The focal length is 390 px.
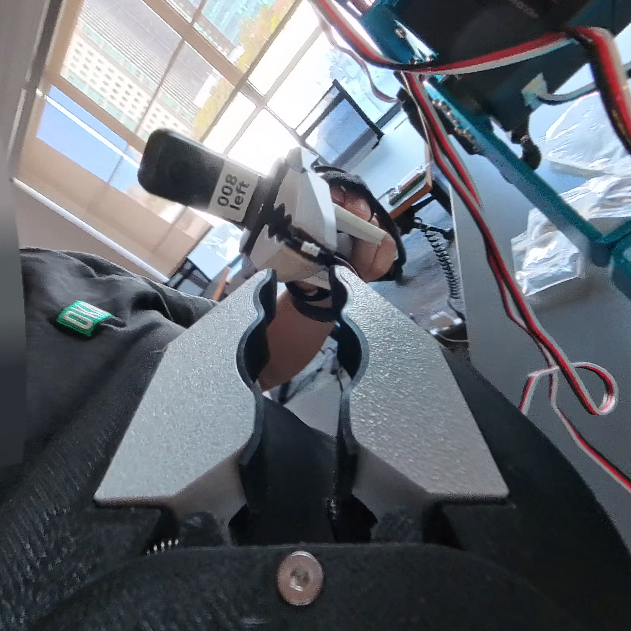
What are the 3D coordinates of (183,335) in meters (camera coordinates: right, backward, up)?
(-0.034, -0.099, -0.005)

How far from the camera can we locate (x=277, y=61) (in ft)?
10.267

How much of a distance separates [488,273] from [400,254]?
0.066 metres

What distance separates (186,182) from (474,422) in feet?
0.832

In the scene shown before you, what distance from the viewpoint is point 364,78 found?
10.281ft

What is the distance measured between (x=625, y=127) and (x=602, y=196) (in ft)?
0.758

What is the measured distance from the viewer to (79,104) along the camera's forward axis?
3.568 meters

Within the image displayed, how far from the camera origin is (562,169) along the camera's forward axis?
0.299 m

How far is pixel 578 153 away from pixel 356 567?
0.340 m

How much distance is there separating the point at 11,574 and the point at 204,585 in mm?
29

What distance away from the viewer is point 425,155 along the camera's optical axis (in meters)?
1.396

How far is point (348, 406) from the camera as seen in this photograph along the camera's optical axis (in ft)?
0.263

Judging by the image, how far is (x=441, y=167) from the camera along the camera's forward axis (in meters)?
0.129

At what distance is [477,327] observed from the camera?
0.277m

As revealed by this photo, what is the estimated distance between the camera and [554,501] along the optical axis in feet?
0.211

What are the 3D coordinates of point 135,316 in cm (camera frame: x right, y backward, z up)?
(-16.1, -34.5, -0.1)

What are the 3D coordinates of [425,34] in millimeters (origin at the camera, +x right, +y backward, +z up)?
(28, -100, 72)
